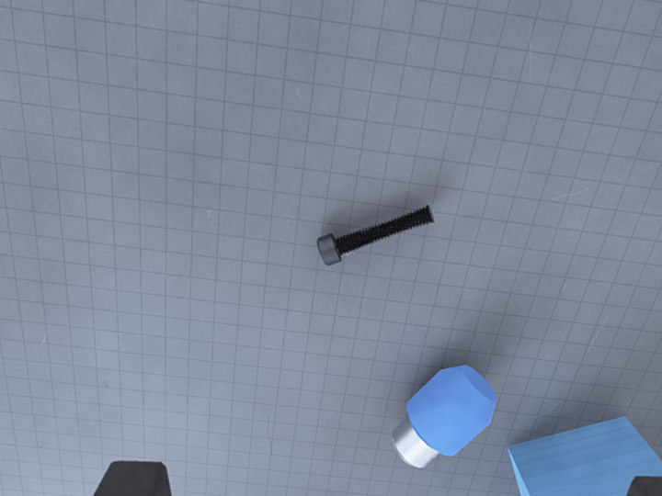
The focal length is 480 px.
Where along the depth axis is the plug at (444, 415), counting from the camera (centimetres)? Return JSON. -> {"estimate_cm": 15.1}
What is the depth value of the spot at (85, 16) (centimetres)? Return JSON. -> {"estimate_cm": 12.6}
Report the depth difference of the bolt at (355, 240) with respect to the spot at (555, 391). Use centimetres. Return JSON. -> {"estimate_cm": -3.0}
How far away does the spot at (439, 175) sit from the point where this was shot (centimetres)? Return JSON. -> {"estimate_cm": 14.2}
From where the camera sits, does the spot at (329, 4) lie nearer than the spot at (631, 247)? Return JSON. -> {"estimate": true}
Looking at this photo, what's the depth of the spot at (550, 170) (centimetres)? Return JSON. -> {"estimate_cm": 14.2}
